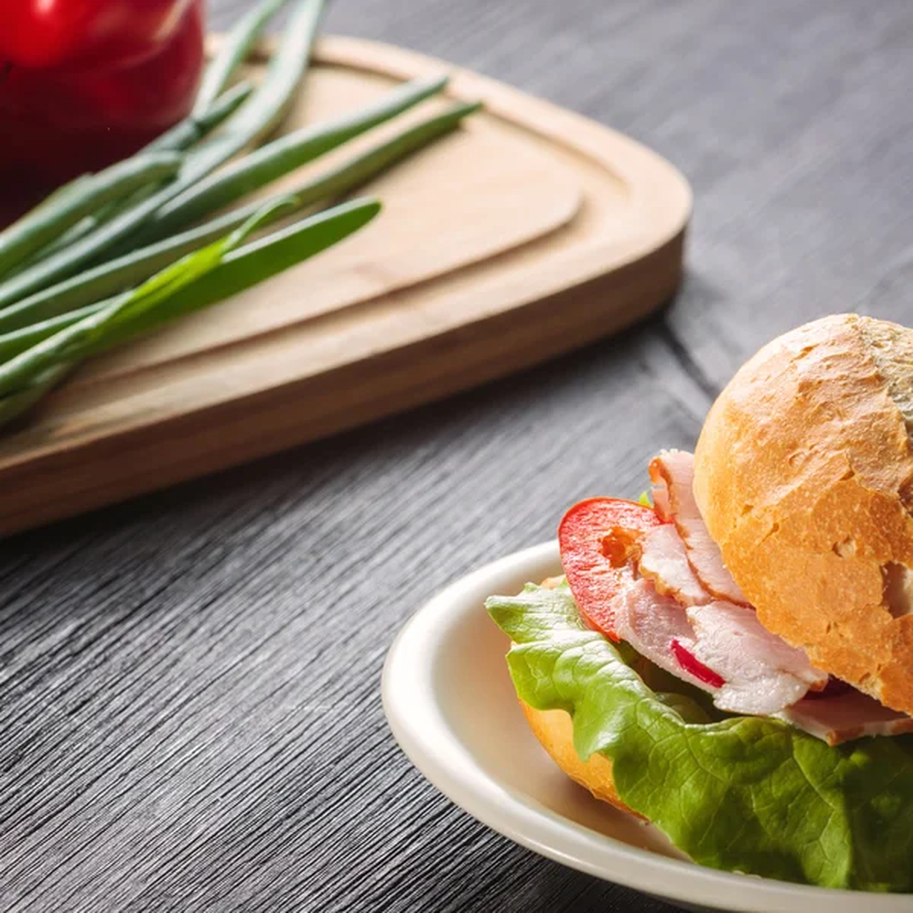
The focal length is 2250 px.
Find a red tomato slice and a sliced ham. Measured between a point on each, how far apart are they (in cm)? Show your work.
Red tomato slice: pixel (601, 553), depth ≈ 55.6 cm
Sliced ham: pixel (715, 650), depth ≈ 51.3 cm
Gap across the image ≈ 3.1 cm
Depth gap = 55.6 - 51.3 = 4.3 cm
Distance = √(gap across the image² + depth gap²) = √(3.1² + 4.3²) = 5.3 cm
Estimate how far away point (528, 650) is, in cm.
52.4
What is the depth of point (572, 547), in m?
0.558
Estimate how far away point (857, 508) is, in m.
0.494
